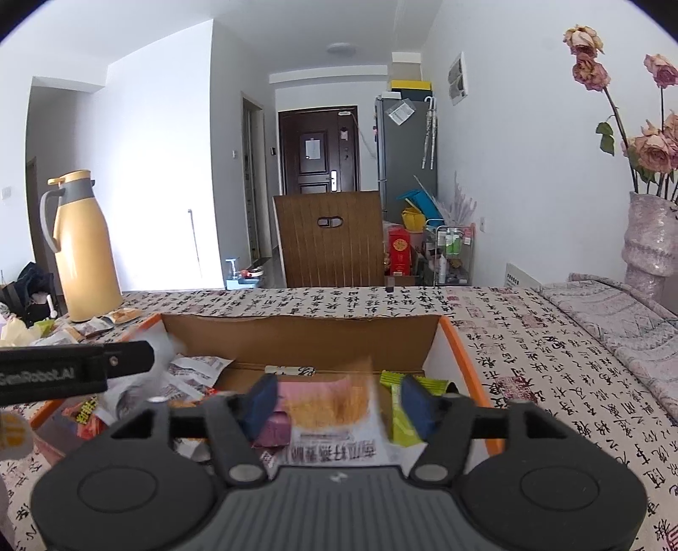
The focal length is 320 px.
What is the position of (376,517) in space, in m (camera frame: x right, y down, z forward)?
(0.006, 0.035, 0.044)

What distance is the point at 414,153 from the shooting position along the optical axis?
2.614 m

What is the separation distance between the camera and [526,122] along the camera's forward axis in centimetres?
97.3

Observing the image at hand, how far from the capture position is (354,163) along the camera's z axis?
424.8cm

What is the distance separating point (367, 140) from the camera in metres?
4.072

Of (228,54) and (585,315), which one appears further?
(228,54)

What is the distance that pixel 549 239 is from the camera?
96.4cm

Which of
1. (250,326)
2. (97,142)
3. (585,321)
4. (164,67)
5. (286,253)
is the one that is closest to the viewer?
(250,326)

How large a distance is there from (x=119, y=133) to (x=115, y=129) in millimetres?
76

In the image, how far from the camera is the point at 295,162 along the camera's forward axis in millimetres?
4281

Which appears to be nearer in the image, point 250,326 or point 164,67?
point 250,326

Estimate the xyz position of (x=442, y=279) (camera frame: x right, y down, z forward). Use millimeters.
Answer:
(653, -169, 1951)

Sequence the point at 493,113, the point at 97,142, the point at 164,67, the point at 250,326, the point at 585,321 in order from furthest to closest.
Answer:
the point at 97,142 → the point at 164,67 → the point at 493,113 → the point at 585,321 → the point at 250,326

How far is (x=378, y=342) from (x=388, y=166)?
2.748 meters

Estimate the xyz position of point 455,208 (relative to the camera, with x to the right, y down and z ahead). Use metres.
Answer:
(0.860, -0.730, 2.164)

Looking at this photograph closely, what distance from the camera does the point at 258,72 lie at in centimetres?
313.3

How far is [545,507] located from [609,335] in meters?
0.459

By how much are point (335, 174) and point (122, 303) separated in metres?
4.236

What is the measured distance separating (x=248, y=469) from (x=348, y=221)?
1100mm

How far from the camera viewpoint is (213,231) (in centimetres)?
252.9

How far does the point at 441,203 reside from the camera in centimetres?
257.0

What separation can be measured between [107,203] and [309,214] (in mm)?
2688

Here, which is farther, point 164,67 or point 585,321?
point 164,67
